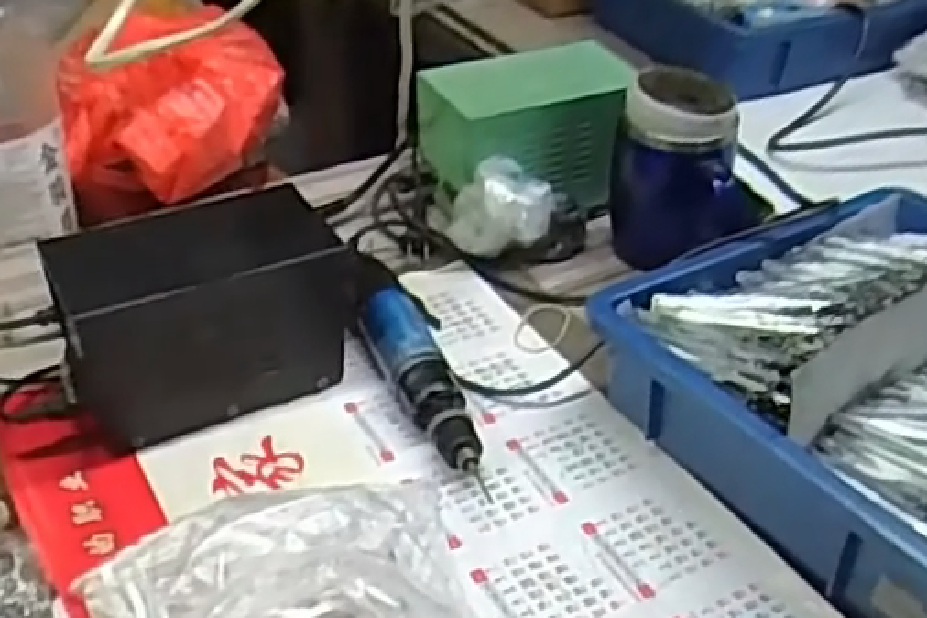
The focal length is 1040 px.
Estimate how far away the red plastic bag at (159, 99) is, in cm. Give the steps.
Endpoints: (58, 96), (281, 96)
Actual size ≈ 18.0 cm
Size in the image = 281 - 58 = 223 px
Distance from the camera = focal length · actual size / size in the image = 1040 · 18.0 / 223 = 83.9 cm
